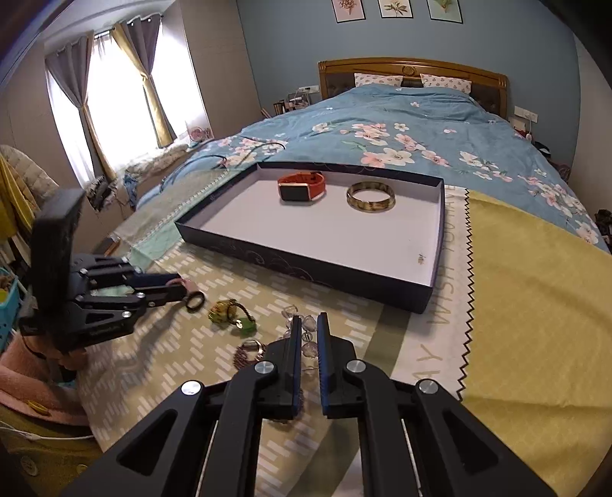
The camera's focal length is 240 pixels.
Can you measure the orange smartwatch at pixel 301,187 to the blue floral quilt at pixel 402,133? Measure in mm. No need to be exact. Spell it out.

Six hundred fifty-three millimetres

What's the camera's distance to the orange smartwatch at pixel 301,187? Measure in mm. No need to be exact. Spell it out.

Two hundred eighty-seven millimetres

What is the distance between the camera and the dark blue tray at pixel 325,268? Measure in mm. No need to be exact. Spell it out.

One hundred eighty millimetres

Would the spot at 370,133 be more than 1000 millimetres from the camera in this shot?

No

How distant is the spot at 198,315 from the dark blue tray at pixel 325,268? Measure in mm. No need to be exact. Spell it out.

One hundred twenty-three millimetres

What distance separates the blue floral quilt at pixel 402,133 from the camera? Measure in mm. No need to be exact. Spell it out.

Six hundred ninety-seven millimetres

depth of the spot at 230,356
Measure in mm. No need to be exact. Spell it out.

One hundred sixty-four millimetres

